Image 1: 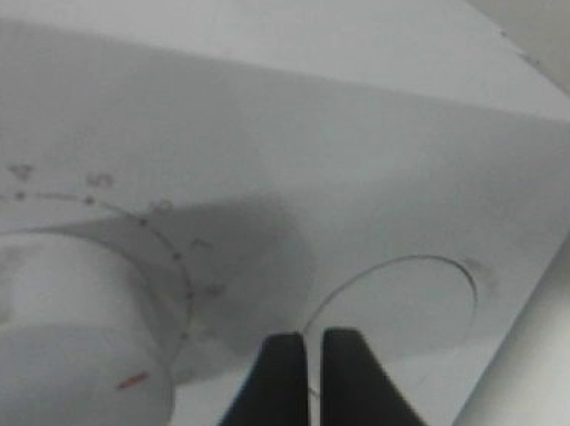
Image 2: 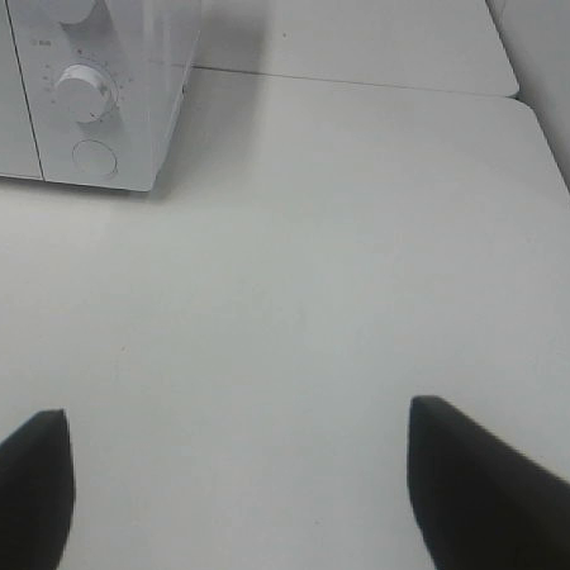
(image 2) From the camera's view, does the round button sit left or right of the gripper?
left

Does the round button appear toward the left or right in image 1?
left

